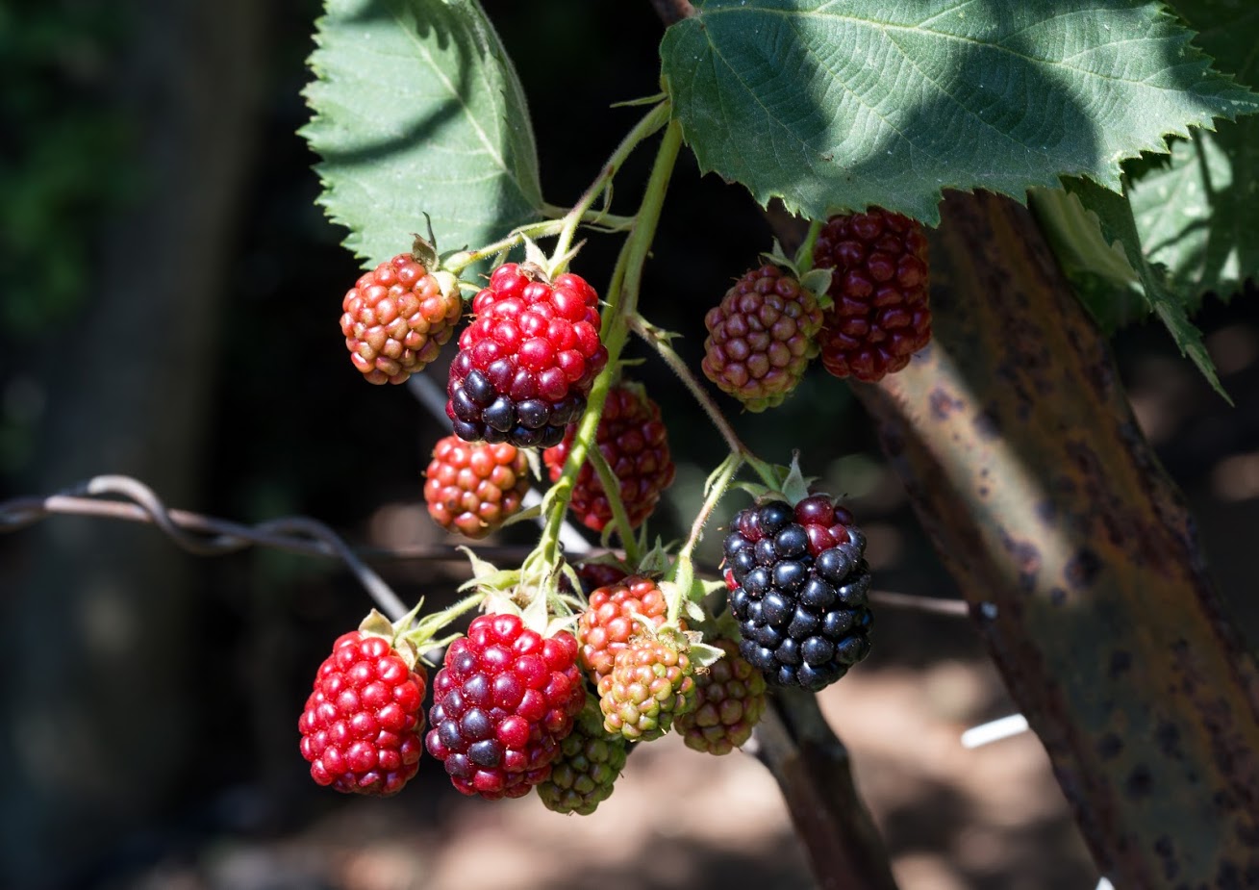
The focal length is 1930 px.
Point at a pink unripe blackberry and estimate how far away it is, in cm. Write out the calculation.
Position in the image: (504, 706)
Edge pixels: (473, 793), (529, 629)
Size in pixels = sqrt((529 - 473)**2 + (793 - 629)**2) = 173 px
Physical size ~ 2.1 cm
Depth = focal length * physical size / size in pixels = 1930 * 2.1 / 173 = 23.4 cm
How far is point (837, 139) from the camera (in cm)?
25.4
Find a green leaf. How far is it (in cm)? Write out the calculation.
Position in the image: (1147, 272)
Edge pixels: (1082, 179), (1230, 403)
Size in pixels = sqrt((1230 - 1082)**2 + (403 - 179)**2) = 268 px
Physical size ~ 3.4 cm
Depth = focal length * physical size / size in pixels = 1930 * 3.4 / 268 = 24.5 cm
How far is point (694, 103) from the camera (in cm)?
25.3
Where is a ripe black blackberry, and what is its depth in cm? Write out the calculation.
Position in the image: (801, 591)
Edge pixels: (786, 502), (816, 689)
Size in pixels = sqrt((816 - 786)**2 + (689 - 502)**2) = 189 px
Physical size ~ 2.4 cm
Depth = focal length * physical size / size in pixels = 1930 * 2.4 / 189 = 24.5 cm
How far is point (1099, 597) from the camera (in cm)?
26.9
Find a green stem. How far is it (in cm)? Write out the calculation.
Position in the image: (615, 333)
Edge pixels: (546, 563), (675, 121)
Size in pixels = sqrt((675 - 546)**2 + (563 - 121)**2) = 460 px
Physical size ~ 6.0 cm
Depth = focal length * physical size / size in pixels = 1930 * 6.0 / 460 = 25.2 cm
